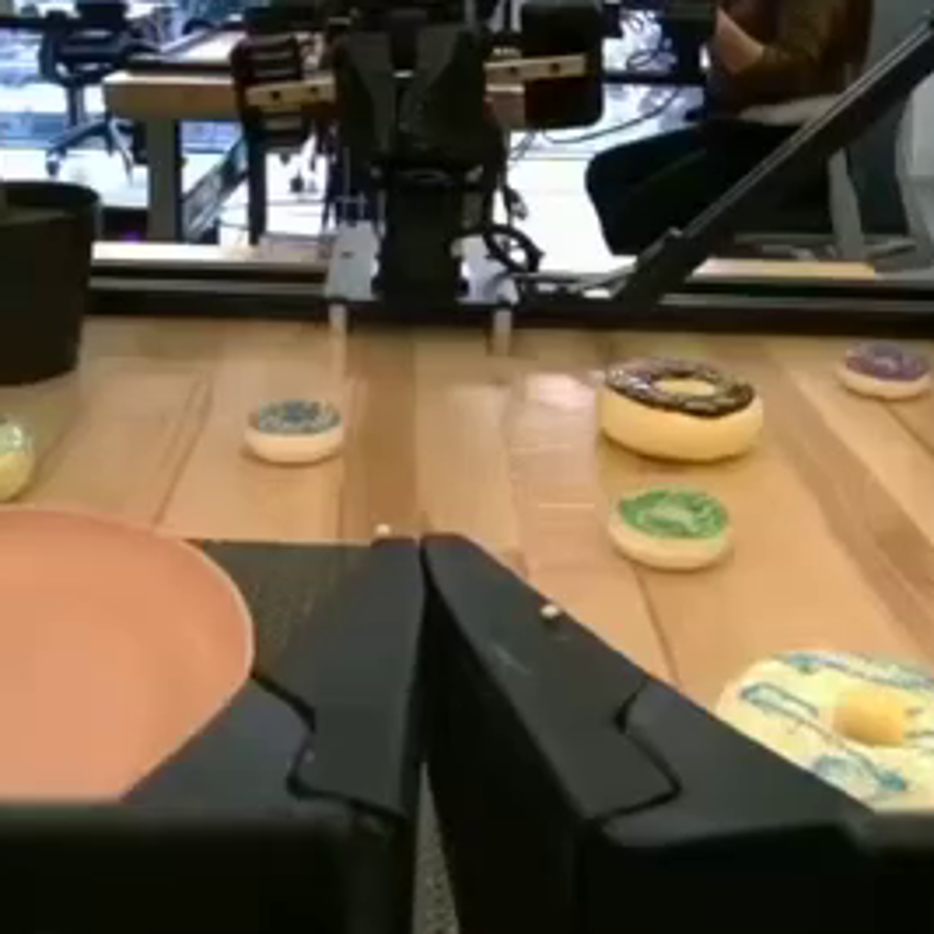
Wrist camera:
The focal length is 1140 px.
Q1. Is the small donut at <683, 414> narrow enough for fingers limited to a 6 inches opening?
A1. yes

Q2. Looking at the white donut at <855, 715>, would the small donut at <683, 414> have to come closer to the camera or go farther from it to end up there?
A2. closer

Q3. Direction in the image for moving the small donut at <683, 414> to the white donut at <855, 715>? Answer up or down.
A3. down

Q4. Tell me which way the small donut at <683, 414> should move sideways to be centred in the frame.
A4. left

